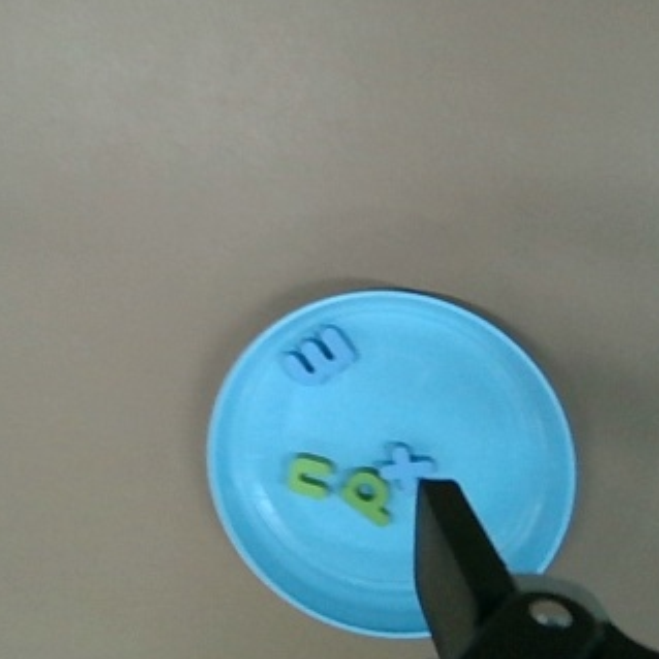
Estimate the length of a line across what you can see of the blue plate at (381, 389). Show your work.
True size ≈ 20.0 cm
Edges: (232, 542), (543, 374)
Size in the image = √((543 - 232)² + (542 - 374)²) = 353 px
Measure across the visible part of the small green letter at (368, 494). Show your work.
True size ≈ 3.3 cm
Edges: (350, 476), (389, 515)
Size in the image = √((389 - 350)² + (515 - 476)²) = 55 px
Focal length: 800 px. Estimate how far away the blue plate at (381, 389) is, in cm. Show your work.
Depth = focal length · true size / size in the image = 800 · 20.0 / 353 = 45.3 cm
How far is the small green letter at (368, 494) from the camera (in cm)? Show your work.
Depth = focal length · true size / size in the image = 800 · 3.3 / 55 = 48.0 cm
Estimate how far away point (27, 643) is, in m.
0.528
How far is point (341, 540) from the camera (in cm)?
47.3
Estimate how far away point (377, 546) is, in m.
0.469
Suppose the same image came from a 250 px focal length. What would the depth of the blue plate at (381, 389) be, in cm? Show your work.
Depth = focal length · true size / size in the image = 250 · 20.0 / 353 = 14.2 cm
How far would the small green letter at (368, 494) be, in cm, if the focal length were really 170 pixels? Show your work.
Depth = focal length · true size / size in the image = 170 · 3.3 / 55 = 10.2 cm
